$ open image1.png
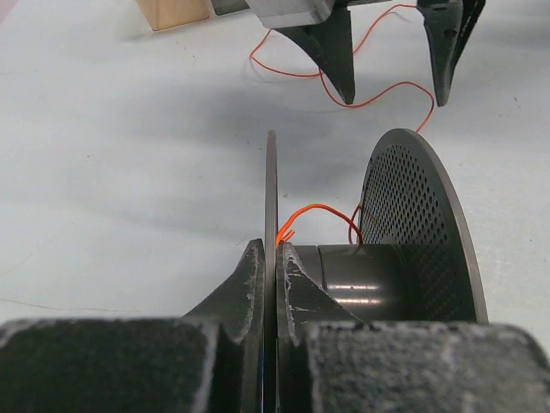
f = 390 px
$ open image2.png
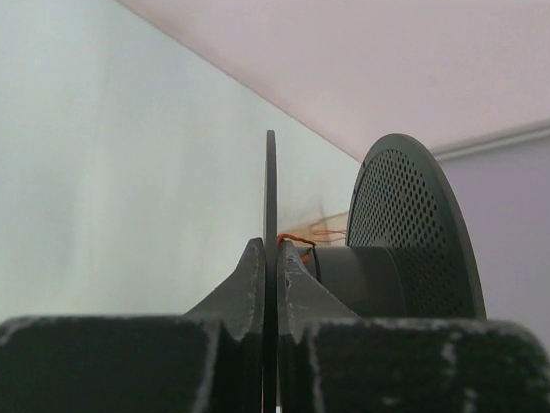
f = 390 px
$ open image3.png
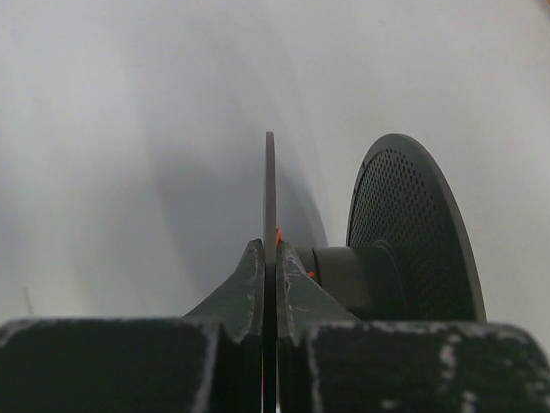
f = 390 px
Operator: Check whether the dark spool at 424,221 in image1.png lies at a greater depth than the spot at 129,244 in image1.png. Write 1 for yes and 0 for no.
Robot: 0
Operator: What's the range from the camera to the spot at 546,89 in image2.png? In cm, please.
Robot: 68.9 cm.
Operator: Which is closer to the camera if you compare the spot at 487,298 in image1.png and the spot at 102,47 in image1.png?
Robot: The spot at 487,298 in image1.png is nearer the lens.
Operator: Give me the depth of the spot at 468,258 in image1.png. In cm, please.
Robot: Somewhere near 13.2 cm.
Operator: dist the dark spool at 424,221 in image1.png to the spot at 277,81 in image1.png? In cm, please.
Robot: I'd say 29.7 cm.
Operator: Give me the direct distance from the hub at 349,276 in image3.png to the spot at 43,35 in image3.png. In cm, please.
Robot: It's about 28.8 cm.
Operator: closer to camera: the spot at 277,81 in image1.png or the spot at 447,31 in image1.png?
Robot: I'd say the spot at 447,31 in image1.png.
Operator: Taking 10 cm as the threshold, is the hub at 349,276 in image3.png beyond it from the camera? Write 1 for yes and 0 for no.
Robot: 1
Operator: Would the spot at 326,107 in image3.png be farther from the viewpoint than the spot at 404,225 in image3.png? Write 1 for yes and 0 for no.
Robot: 1
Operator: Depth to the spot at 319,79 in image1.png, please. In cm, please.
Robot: I'd say 40.9 cm.
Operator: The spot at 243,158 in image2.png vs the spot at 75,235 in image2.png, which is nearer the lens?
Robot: Closer: the spot at 75,235 in image2.png
